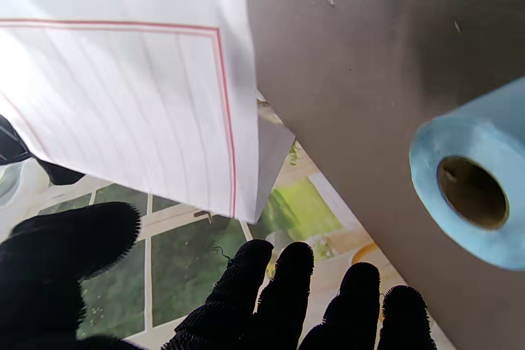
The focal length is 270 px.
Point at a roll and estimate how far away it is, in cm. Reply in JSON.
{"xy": [494, 170], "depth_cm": 11.8}
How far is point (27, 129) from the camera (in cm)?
18.6
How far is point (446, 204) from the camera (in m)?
0.158
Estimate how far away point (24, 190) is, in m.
0.906
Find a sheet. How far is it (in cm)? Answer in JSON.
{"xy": [134, 112], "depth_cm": 15.9}
